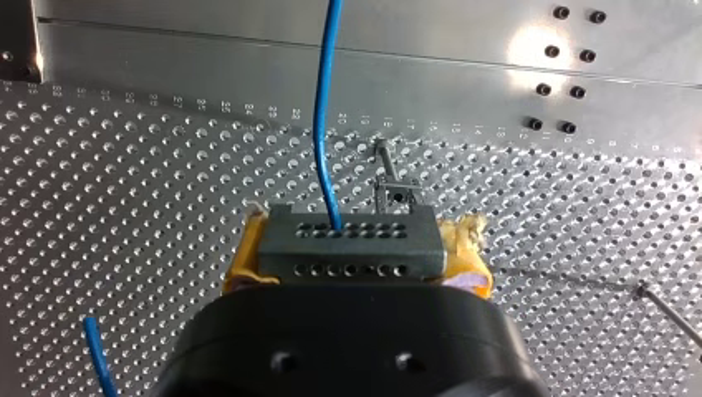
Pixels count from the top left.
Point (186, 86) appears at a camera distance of 44.6 cm.
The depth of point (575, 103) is 45.0 cm.
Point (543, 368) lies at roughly 56.3 cm from the camera.
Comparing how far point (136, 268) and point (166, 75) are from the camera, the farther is point (136, 268).
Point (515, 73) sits 44.0 cm from the camera.
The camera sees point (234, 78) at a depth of 44.3 cm.
